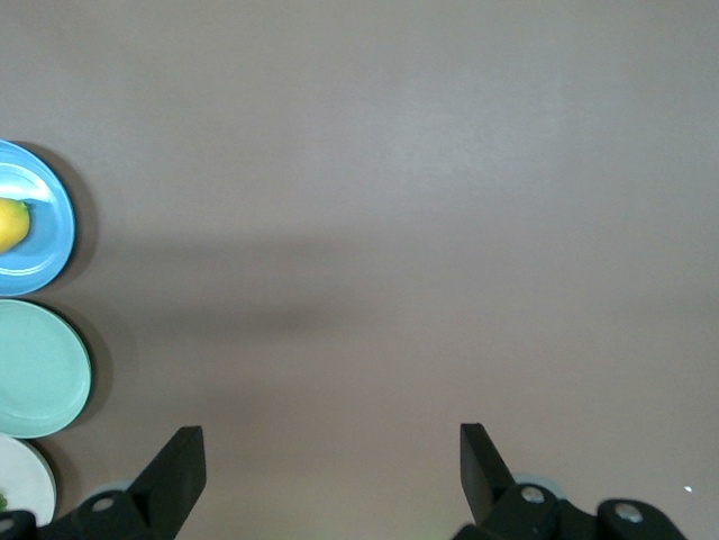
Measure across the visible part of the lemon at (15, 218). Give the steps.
Physical size ≈ 5.4 cm
Opposite edges: (15, 200), (15, 244)
Apparent size = 244 - 200 = 44 px
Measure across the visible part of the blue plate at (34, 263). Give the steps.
Physical size ≈ 16.9 cm
Opposite edges: (37, 158), (37, 289)
Apparent size = 289 - 158 = 131 px
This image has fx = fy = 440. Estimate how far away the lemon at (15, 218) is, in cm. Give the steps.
Distance from the camera = focal length · physical size / apparent size = 440 · 5.4 / 44 = 54.0 cm
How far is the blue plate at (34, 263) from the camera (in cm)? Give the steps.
Distance from the camera = focal length · physical size / apparent size = 440 · 16.9 / 131 = 56.8 cm
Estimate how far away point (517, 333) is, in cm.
58.4
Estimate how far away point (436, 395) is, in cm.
60.4
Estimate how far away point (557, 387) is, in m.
0.599
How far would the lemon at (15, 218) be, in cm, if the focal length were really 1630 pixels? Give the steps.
Distance from the camera = focal length · physical size / apparent size = 1630 · 5.4 / 44 = 200.0 cm
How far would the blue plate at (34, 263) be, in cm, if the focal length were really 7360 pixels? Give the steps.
Distance from the camera = focal length · physical size / apparent size = 7360 · 16.9 / 131 = 949.5 cm
